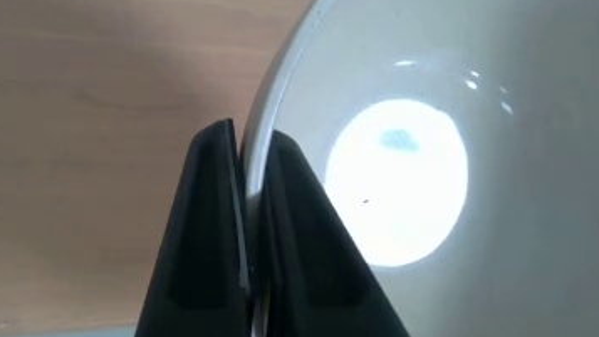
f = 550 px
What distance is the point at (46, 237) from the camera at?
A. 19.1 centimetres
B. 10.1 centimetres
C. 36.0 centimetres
A
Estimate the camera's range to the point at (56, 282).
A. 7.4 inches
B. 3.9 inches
A
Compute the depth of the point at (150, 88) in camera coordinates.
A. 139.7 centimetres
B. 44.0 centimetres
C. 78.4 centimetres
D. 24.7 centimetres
D
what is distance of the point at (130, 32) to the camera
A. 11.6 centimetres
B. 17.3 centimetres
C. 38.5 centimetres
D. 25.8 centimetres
D
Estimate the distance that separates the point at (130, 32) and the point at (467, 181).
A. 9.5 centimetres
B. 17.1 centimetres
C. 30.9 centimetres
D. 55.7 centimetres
B
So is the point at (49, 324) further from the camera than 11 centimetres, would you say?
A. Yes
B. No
A
